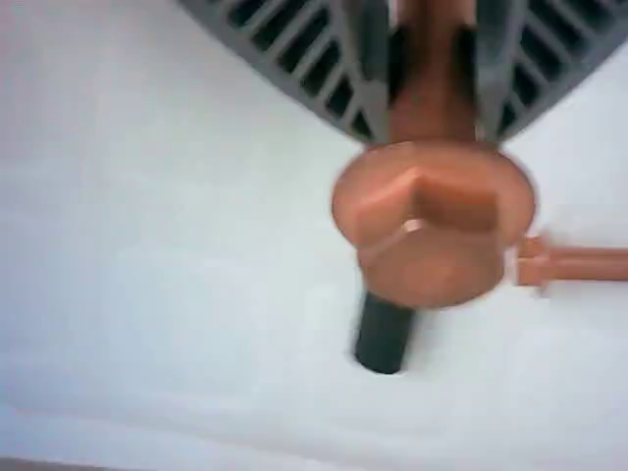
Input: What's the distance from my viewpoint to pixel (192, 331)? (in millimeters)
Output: 258 mm
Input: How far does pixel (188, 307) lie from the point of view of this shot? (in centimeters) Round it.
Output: 26 cm
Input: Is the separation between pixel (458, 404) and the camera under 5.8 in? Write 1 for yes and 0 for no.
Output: 0
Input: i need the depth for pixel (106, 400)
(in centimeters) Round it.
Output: 24 cm
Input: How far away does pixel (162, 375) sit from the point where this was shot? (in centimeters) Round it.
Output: 25 cm
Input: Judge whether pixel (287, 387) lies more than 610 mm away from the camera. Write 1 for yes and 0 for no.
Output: 0
